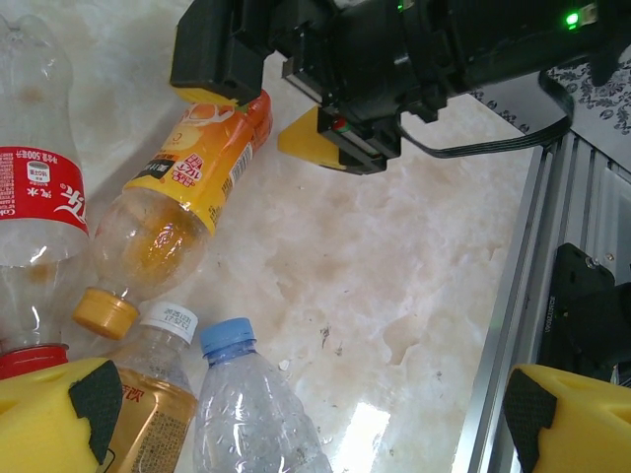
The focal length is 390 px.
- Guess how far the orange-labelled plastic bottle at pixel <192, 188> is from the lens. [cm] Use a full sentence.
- From the viewpoint of this photo, the orange-labelled plastic bottle at pixel <192, 188> is 23.6 centimeters away.
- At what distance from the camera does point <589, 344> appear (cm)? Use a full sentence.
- The distance between the lens and point <589, 344> is 34.1 centimeters.
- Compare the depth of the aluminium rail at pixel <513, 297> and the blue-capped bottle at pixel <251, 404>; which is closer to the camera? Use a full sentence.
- From the camera's viewpoint, the closer of the aluminium rail at pixel <513, 297> and the blue-capped bottle at pixel <251, 404> is the blue-capped bottle.
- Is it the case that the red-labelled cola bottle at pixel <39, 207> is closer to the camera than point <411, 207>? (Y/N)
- Y.
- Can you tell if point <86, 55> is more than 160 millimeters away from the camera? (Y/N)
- Y.
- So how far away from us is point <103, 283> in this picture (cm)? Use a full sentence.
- Seen from the camera, point <103, 283> lies at a depth of 21.6 centimeters.
